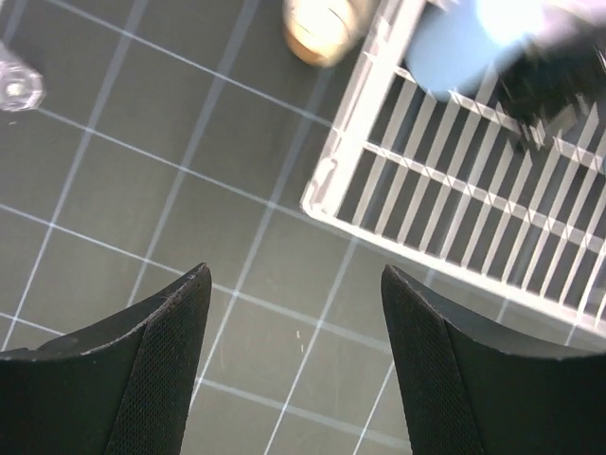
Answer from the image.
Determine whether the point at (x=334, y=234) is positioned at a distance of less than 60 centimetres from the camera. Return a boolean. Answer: True
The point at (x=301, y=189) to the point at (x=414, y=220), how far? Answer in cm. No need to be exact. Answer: 14 centimetres.
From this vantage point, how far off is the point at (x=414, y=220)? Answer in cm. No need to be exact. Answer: 44 centimetres.
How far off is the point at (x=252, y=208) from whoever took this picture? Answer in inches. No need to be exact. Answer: 16 inches.
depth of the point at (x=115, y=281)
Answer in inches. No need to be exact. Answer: 16 inches.
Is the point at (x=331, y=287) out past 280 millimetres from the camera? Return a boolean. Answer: True
